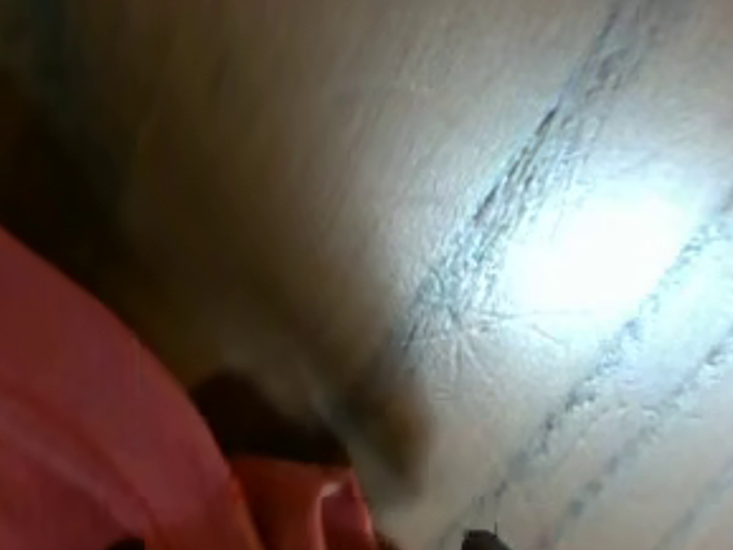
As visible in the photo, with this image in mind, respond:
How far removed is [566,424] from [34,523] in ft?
0.211

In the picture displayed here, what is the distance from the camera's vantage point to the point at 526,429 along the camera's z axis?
102 millimetres

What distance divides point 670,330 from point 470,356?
0.078 feet

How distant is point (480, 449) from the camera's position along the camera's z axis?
103 millimetres

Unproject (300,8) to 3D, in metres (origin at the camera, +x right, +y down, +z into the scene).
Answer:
(-0.006, -0.024, 0.076)

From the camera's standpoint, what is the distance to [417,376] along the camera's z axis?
3.79 inches

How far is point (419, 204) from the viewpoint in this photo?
8.7 cm

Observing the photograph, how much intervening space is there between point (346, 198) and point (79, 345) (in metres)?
0.031

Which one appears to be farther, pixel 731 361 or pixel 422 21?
pixel 731 361

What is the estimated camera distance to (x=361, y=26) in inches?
3.05

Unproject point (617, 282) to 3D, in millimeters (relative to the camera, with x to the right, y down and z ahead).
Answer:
(28, 1, 95)

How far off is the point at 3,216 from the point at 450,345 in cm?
5.0

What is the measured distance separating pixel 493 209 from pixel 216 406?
0.125 feet

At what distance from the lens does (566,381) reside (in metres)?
0.100

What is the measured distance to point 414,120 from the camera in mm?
82

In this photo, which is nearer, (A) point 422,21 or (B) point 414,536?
(A) point 422,21

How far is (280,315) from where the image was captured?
9.0 cm

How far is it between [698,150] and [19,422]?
0.076m

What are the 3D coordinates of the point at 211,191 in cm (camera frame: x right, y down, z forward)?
(-1.6, -0.8, 8.2)

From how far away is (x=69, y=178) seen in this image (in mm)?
79
